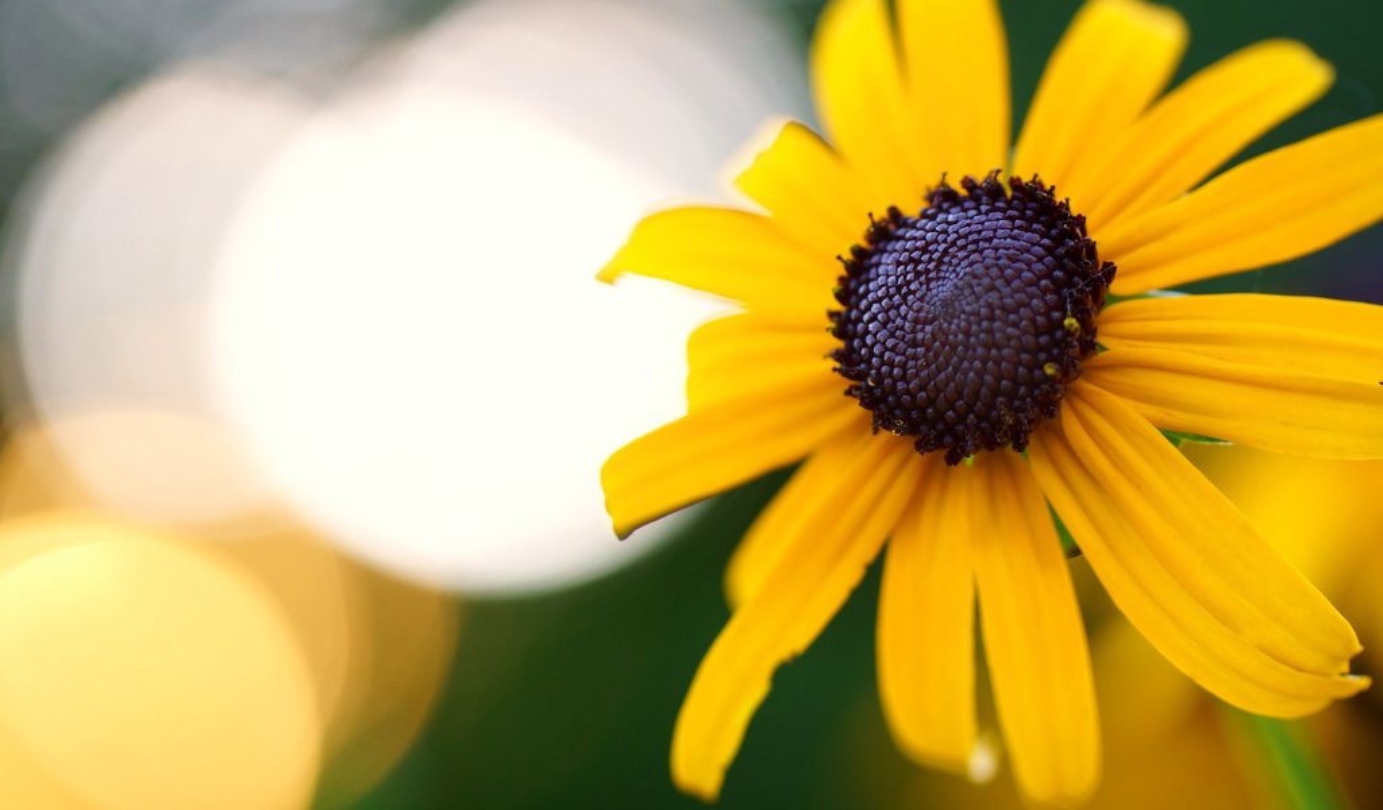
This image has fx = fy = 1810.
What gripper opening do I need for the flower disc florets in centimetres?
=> 1.7 cm.
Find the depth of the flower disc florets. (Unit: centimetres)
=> 10.3 cm.
